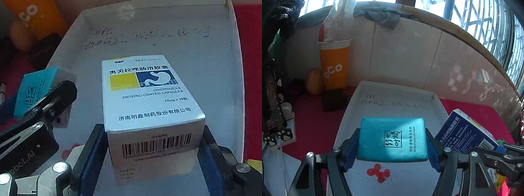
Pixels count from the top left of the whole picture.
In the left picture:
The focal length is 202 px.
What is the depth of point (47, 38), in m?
0.322
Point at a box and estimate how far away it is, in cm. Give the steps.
Location: (153, 109)
Edges: (104, 122), (200, 108)
Apparent span = √((200 − 104)² + (122 − 108)²) = 97 px
True span ≈ 5.0 cm
Distance = focal length × true span ÷ apparent span = 202 × 5.0 ÷ 97 = 10.4 cm
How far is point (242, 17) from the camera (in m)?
0.276
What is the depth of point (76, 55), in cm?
32.3
